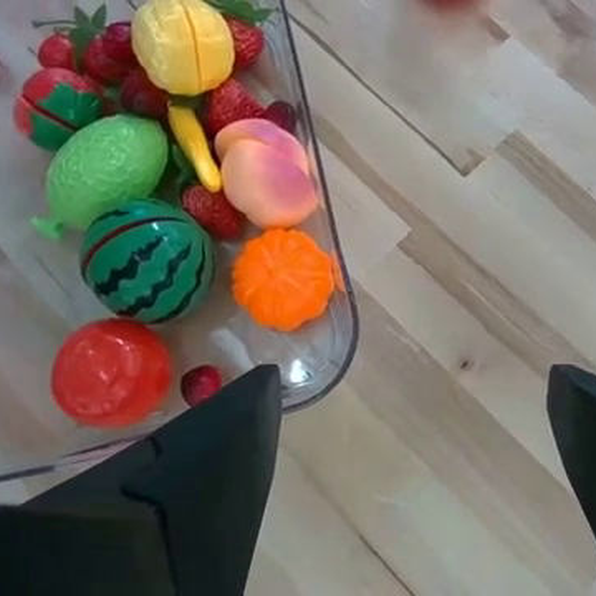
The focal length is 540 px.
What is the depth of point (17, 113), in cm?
28.3
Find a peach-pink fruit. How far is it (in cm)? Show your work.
Pixel: (269, 187)
Edge pixels: (228, 151), (303, 219)
Apparent size = √((303 − 228)² + (219 − 151)²) = 101 px
Physical size ≈ 5.1 cm
Distance from the camera = focal length × physical size ÷ apparent size = 540 × 5.1 ÷ 101 = 27.3 cm
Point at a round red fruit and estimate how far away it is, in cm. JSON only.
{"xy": [55, 50], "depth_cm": 30.5}
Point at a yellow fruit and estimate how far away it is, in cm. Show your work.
Pixel: (179, 32)
Edge pixels: (133, 48), (232, 48)
Apparent size = 232 − 133 = 99 px
Physical size ≈ 4.8 cm
Distance from the camera = focal length × physical size ÷ apparent size = 540 × 4.8 ÷ 99 = 26.2 cm
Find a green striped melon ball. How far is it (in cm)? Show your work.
Pixel: (146, 255)
Edge pixels: (102, 215), (194, 306)
Apparent size = √((194 − 102)² + (306 − 215)²) = 129 px
Physical size ≈ 5.8 cm
Distance from the camera = focal length × physical size ÷ apparent size = 540 × 5.8 ÷ 129 = 24.3 cm
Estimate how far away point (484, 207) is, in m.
0.31
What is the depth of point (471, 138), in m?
0.32
